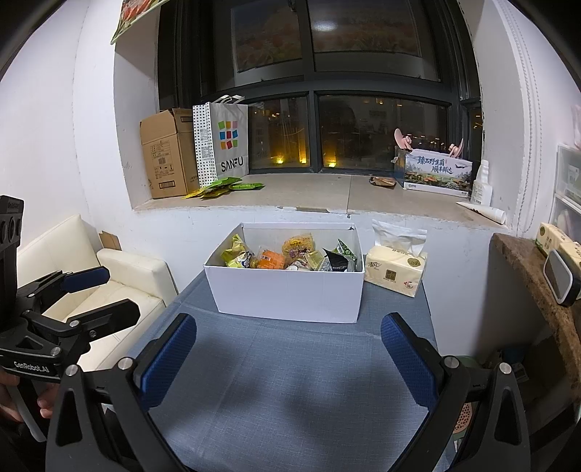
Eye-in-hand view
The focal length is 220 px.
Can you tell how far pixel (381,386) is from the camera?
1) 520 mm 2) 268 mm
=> 2
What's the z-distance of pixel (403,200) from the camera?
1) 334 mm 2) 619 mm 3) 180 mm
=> 2
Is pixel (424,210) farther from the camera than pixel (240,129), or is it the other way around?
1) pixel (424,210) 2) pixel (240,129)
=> 2
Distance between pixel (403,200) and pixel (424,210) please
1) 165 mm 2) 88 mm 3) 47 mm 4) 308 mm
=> 2
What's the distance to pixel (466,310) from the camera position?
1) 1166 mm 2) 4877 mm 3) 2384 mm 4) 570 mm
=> 4
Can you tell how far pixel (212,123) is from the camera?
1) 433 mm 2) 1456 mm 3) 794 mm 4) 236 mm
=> 3
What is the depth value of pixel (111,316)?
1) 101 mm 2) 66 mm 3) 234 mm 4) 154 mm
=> 1
